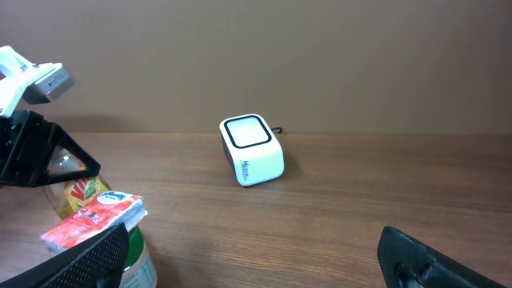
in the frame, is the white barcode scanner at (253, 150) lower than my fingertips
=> no
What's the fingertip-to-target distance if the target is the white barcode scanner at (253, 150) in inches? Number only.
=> 13.7
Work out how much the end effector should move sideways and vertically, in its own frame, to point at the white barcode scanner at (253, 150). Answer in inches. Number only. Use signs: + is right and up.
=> (-0.1, -4.9)
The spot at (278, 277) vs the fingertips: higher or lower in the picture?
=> lower
